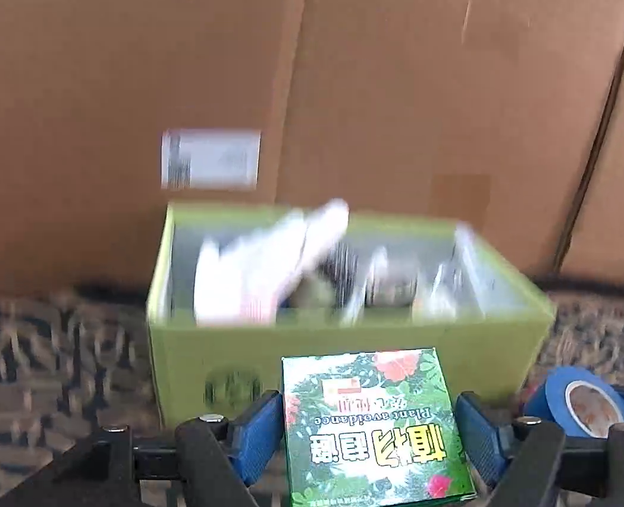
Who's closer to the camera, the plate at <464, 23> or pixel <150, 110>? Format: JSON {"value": null}
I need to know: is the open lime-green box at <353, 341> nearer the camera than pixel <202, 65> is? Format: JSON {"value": true}
